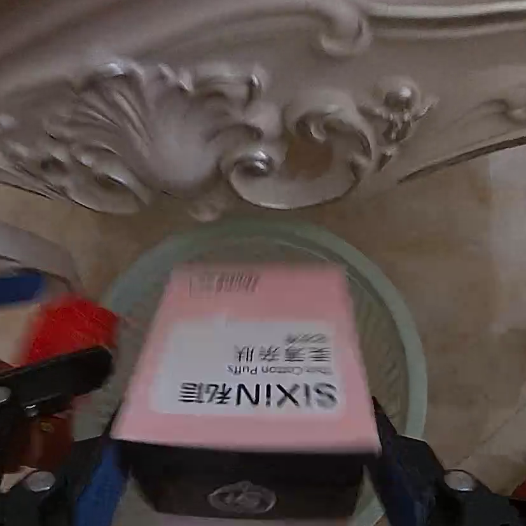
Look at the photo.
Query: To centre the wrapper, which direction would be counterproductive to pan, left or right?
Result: right
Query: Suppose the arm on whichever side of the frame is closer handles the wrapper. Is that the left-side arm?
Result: yes
